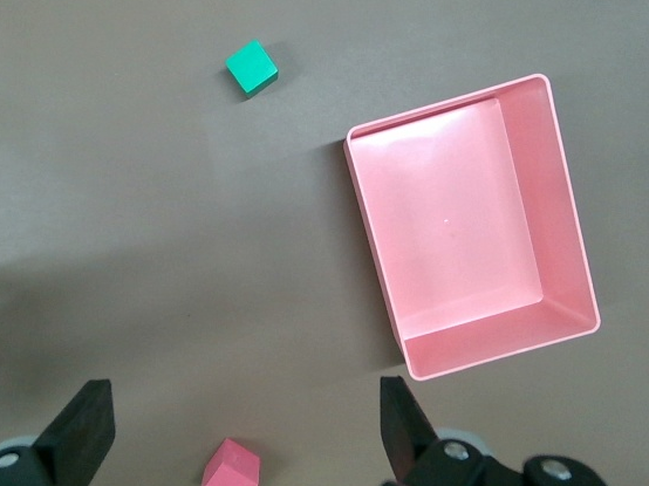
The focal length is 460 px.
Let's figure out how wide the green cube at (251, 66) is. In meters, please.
~0.052 m
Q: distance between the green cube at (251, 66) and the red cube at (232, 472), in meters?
~0.543 m
